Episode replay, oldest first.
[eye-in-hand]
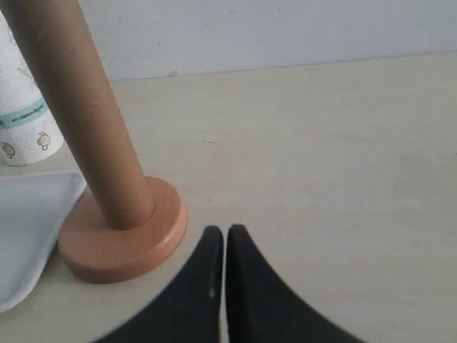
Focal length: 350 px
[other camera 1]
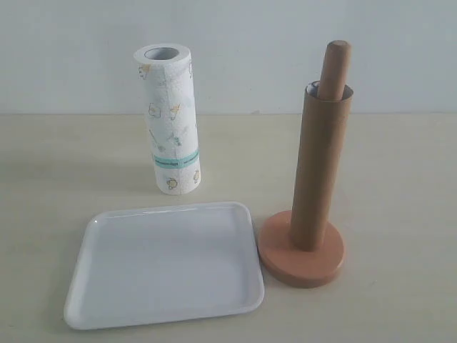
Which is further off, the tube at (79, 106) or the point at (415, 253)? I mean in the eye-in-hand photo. The farther one is the point at (415, 253).
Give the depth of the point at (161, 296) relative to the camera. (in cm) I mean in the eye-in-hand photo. Its depth is about 7.5 cm.
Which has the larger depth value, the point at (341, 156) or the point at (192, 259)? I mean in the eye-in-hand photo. I think the point at (341, 156).
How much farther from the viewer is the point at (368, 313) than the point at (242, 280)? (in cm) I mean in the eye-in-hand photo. It's 18.1 cm farther away.
